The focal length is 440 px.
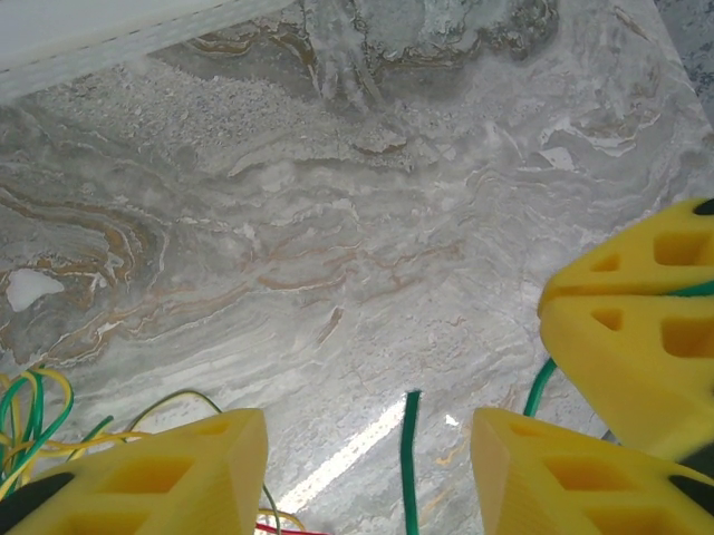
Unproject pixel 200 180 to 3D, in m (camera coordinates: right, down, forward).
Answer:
(-0.088, -0.048, 0.237)

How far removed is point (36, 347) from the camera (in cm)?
19.9

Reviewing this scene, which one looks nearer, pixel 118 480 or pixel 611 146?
pixel 118 480

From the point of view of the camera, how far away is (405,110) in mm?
298

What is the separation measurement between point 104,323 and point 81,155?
0.084 m

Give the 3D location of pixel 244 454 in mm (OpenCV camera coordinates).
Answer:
(-22, 34, 80)

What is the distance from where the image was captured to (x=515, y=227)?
32.6 centimetres

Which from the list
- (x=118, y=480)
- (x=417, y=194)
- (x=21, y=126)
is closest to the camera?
(x=118, y=480)

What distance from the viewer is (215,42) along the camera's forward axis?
0.250 metres

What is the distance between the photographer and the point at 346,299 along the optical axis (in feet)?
0.866

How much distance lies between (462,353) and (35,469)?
23.7 centimetres

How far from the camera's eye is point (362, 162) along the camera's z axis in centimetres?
28.0

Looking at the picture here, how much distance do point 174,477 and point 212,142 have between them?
20.8 centimetres

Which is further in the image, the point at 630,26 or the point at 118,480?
the point at 630,26

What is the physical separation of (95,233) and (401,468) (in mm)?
214

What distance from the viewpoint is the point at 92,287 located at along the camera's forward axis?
21.1cm

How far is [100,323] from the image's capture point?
21.0 centimetres
